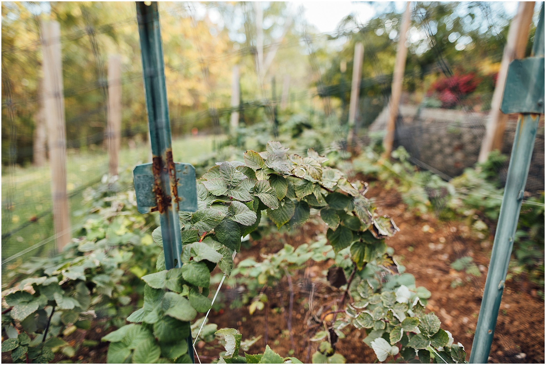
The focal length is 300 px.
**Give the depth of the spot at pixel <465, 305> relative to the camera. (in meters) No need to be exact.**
1.48 m

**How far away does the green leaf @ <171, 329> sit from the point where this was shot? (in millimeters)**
564 mm

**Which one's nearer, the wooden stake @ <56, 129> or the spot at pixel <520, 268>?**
the spot at pixel <520, 268>

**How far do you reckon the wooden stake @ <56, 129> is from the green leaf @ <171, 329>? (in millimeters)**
2046 mm

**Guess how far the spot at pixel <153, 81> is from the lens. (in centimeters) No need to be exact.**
56 cm

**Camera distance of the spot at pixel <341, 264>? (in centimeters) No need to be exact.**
104 cm

